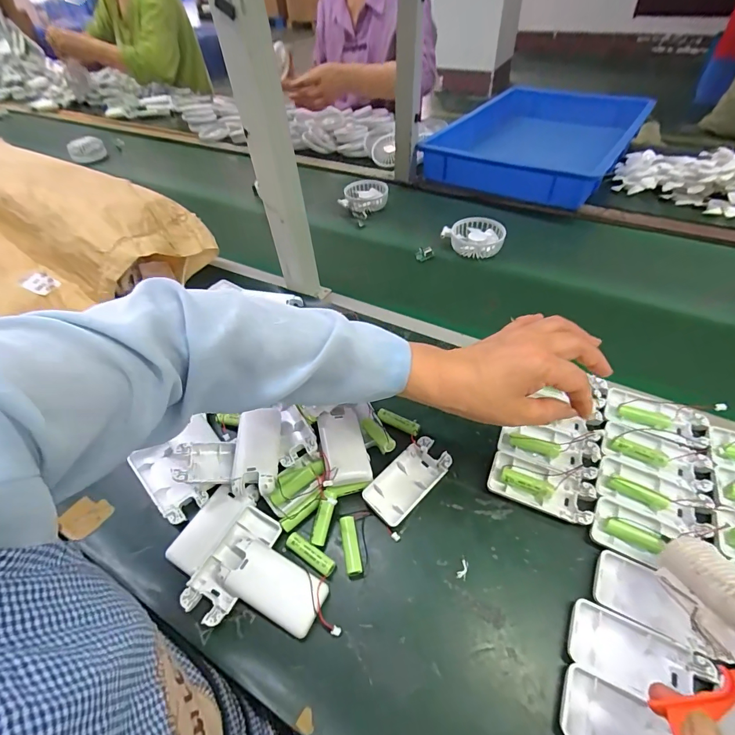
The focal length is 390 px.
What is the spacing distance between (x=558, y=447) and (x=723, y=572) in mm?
153

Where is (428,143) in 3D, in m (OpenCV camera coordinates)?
(0.125, -0.461, 0.798)

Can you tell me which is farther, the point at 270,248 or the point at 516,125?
the point at 516,125

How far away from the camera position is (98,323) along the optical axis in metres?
0.238

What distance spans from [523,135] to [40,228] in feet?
3.383

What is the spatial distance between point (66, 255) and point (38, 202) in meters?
0.068

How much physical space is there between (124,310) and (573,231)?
725mm

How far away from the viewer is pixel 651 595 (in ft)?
1.073

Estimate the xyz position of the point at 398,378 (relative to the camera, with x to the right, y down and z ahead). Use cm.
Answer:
(2.4, 0.9, 30.1)

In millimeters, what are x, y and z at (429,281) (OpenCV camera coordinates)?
(107, -147, 668)

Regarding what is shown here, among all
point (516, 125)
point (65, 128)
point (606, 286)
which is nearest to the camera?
point (606, 286)

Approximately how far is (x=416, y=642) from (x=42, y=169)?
0.727 metres

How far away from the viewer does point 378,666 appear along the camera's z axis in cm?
30.8

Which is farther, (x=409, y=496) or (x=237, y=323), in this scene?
(x=409, y=496)

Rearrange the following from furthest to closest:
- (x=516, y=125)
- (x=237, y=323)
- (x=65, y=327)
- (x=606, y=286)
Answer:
1. (x=516, y=125)
2. (x=606, y=286)
3. (x=237, y=323)
4. (x=65, y=327)

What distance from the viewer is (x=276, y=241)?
1.775 feet

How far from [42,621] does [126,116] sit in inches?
58.88

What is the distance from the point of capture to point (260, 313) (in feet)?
0.973

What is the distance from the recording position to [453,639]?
31.5 cm

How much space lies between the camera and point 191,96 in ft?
4.050

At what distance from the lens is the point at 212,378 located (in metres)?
0.296

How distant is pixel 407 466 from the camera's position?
1.325ft

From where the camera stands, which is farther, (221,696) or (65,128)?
(65,128)
